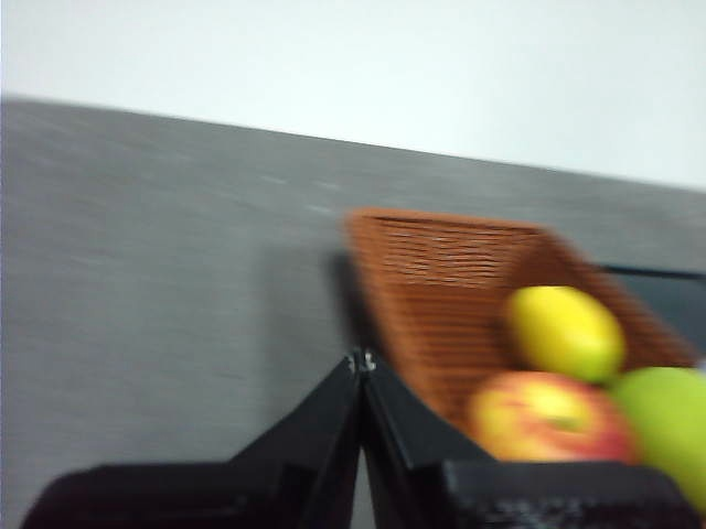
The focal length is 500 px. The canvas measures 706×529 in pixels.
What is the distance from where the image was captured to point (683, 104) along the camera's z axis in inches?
34.48

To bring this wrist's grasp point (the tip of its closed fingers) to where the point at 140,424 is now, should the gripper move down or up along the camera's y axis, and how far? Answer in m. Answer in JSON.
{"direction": "down", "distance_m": 0.055}

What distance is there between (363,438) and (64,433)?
19.7 cm

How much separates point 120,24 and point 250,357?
0.546 metres

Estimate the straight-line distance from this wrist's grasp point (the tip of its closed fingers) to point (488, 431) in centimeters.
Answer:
10.4

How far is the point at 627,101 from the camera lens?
0.852 m

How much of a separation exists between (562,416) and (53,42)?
0.724 metres

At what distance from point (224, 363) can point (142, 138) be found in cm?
40.6

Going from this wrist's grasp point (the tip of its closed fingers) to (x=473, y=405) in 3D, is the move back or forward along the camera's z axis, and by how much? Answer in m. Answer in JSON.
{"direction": "forward", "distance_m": 0.099}

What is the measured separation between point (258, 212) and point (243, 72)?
12.08 inches

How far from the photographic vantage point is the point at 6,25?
61.2 cm

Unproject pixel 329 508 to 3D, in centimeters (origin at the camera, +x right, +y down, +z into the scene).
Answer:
(-0.5, 4.1, 8.5)

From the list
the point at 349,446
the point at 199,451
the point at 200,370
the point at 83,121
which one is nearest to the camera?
the point at 349,446

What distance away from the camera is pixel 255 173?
1.920ft

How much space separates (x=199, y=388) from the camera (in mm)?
287

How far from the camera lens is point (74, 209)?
0.428 metres

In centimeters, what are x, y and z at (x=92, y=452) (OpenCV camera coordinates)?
(-12.7, 8.9, 23.8)

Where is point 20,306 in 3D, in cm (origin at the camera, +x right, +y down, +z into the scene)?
(-21.1, 2.6, 31.2)

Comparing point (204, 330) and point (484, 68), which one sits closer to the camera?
point (204, 330)

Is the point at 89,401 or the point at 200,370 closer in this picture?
the point at 89,401

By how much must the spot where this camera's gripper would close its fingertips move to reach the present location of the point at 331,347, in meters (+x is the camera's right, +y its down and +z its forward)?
(-0.020, 0.030, 0.210)

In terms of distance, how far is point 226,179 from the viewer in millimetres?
555

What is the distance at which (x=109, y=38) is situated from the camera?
64.8 cm

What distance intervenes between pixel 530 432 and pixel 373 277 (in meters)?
0.133

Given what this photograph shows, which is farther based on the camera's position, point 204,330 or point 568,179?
point 568,179

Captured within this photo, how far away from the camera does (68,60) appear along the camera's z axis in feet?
2.133

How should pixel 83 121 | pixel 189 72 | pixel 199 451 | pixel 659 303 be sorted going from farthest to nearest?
pixel 189 72
pixel 83 121
pixel 659 303
pixel 199 451
